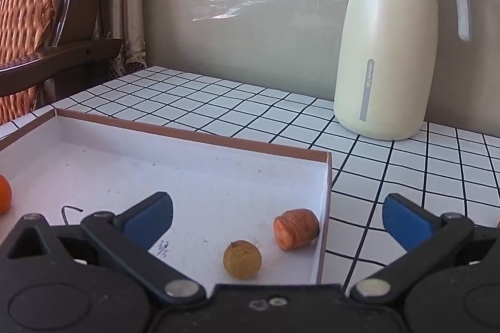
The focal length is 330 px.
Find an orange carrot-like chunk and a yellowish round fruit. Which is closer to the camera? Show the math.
Orange carrot-like chunk: pixel (296, 228), depth ≈ 22.6 cm
Yellowish round fruit: pixel (242, 259), depth ≈ 20.3 cm
Compare the depths: 20.3 < 22.6
Answer: yellowish round fruit
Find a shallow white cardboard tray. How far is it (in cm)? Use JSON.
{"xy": [199, 138], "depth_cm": 30.9}
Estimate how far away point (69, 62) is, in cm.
53.5
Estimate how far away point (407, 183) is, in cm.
32.9
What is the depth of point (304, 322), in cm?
4.9
